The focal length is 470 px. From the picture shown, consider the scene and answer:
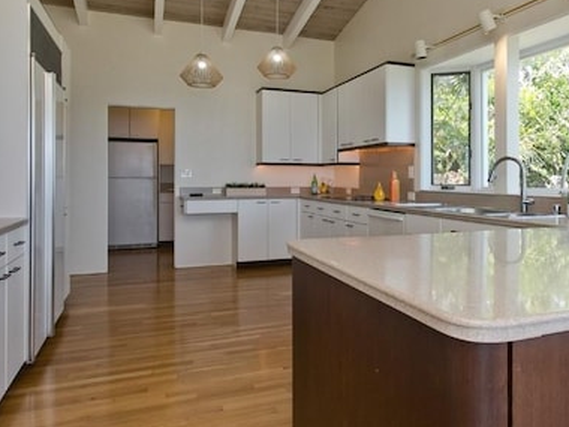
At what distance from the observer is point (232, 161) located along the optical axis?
20.1ft

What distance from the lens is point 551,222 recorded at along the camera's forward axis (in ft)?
8.09

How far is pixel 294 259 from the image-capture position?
1654 millimetres

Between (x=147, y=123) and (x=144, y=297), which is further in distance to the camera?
(x=147, y=123)

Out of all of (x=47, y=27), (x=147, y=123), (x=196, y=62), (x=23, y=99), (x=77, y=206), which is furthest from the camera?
(x=147, y=123)

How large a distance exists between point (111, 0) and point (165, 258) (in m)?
3.33

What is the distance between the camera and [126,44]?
18.4 ft

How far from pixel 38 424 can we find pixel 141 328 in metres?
1.32

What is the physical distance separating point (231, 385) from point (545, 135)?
275cm

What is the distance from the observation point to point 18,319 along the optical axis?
2.69m

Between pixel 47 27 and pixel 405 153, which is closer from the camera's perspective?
pixel 47 27

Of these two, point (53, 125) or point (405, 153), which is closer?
point (53, 125)

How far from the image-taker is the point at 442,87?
436 centimetres

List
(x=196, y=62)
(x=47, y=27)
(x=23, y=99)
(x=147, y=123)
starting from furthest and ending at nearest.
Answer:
(x=147, y=123)
(x=196, y=62)
(x=47, y=27)
(x=23, y=99)

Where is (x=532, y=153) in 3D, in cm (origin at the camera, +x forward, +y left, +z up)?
(341, -191, 46)

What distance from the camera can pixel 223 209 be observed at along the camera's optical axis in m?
5.63

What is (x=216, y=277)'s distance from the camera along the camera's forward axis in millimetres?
5311

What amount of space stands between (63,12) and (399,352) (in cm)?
579

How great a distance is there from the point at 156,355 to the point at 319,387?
6.21ft

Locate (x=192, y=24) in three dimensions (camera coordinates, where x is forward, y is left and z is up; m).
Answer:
(5.80, 1.13, 2.35)

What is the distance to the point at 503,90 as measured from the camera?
3.36 meters

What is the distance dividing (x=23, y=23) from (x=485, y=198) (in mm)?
3391

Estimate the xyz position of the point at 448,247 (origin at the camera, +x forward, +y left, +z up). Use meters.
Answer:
(1.47, -0.53, -0.11)
